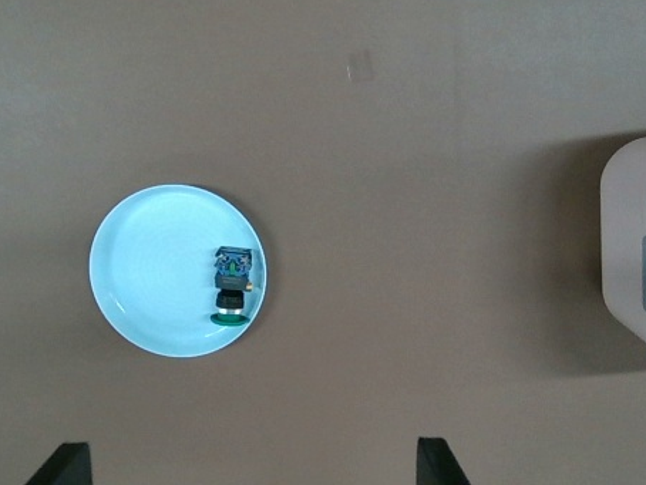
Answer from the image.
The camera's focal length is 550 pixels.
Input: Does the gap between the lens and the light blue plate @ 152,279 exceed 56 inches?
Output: No
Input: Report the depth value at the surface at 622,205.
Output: ~19.8 inches
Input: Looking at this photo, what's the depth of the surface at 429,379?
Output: ~23.9 inches
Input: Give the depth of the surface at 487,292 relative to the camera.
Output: ~23.2 inches
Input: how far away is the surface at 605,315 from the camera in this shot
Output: ~23.5 inches
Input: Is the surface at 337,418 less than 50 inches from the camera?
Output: Yes
